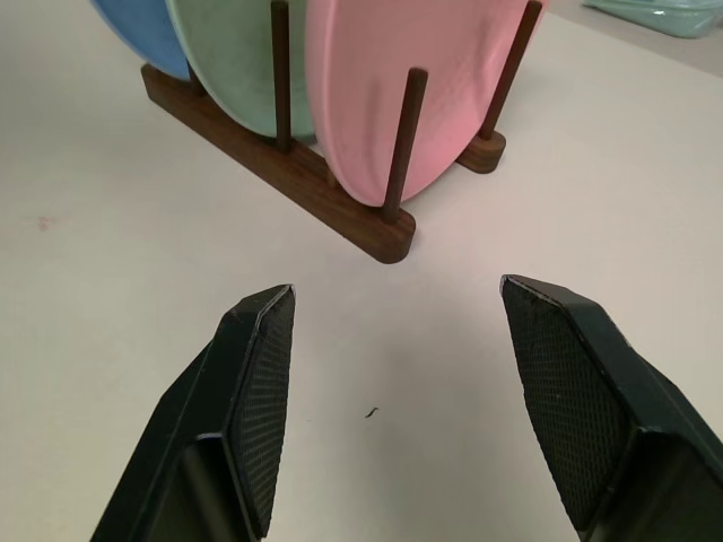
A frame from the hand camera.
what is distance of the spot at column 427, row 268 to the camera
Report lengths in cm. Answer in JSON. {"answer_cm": 23.1}
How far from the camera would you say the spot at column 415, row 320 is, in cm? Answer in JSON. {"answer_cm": 21.0}
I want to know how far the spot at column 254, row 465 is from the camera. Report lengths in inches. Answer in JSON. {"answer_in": 2.7}
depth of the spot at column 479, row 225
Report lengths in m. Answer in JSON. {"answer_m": 0.253}
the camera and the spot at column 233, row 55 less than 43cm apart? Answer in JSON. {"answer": true}
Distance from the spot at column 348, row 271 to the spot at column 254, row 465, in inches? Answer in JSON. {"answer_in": 6.4}
